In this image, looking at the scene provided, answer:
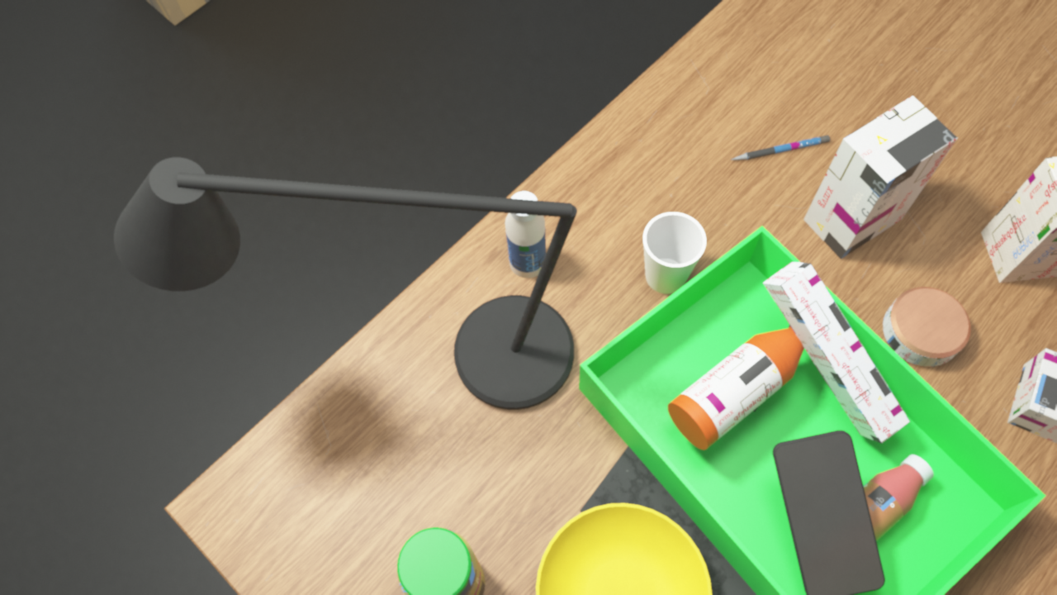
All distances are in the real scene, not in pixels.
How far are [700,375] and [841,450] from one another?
0.606ft

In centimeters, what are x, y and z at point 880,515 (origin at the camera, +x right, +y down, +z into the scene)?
(34.5, 21.3, 86.7)

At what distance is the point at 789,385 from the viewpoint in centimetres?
97.3

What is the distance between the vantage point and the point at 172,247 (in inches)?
26.63

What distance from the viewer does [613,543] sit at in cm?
90.0

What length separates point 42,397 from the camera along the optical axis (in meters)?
1.848

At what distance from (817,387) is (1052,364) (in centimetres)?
23.6

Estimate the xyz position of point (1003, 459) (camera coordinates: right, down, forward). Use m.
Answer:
(0.461, 0.157, 0.859)

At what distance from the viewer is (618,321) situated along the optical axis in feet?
3.332

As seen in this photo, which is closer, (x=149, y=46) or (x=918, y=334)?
(x=918, y=334)

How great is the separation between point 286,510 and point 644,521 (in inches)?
14.78

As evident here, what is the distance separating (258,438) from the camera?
3.184ft

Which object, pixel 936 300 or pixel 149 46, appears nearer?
pixel 936 300

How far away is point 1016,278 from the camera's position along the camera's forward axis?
39.83 inches

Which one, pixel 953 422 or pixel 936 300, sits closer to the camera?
pixel 953 422

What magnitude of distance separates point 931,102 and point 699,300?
0.421 meters

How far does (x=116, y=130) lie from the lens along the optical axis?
2.131m
